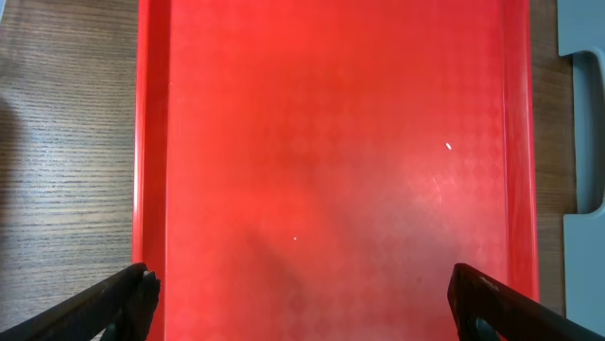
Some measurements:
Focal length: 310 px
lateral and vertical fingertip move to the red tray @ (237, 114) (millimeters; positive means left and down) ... +41, -19
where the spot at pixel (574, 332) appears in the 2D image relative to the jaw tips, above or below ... below
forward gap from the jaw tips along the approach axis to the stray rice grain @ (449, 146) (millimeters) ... 158
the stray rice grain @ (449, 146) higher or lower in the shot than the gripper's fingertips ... higher
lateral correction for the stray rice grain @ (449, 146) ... right
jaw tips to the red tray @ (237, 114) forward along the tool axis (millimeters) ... 121
